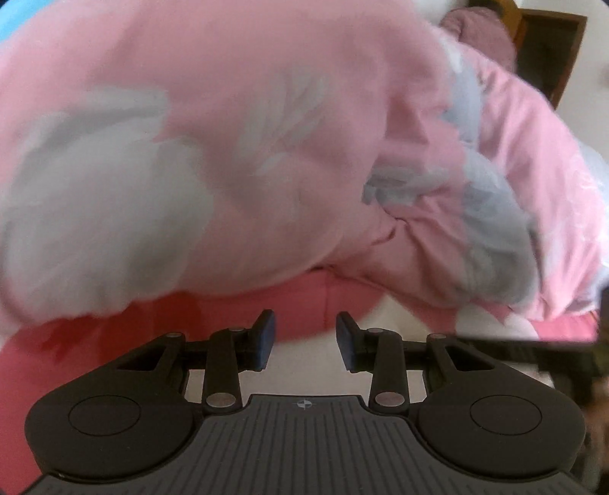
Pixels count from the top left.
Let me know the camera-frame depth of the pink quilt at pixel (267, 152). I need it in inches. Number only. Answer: 4.0
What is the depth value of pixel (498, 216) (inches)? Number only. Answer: 8.3
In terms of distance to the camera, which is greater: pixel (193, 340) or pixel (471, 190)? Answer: pixel (471, 190)
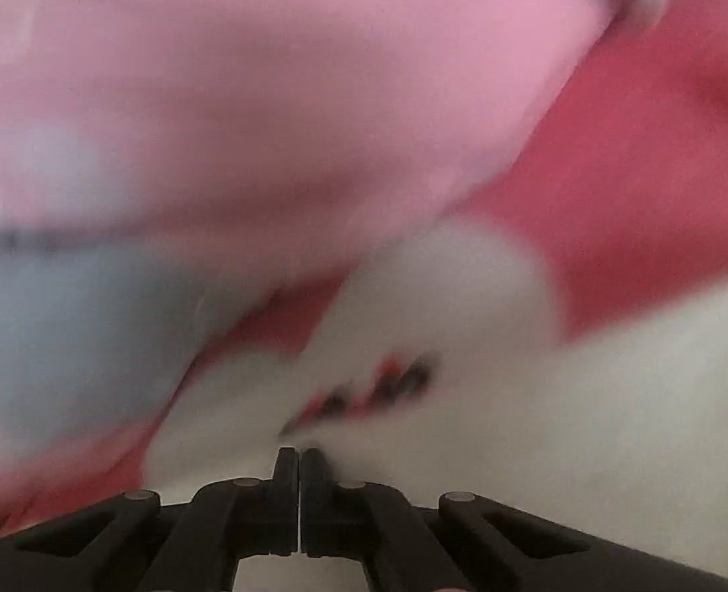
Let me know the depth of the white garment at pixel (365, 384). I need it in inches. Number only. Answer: 6.4
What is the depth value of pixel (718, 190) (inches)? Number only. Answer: 5.0
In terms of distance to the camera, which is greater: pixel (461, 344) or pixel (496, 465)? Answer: pixel (461, 344)
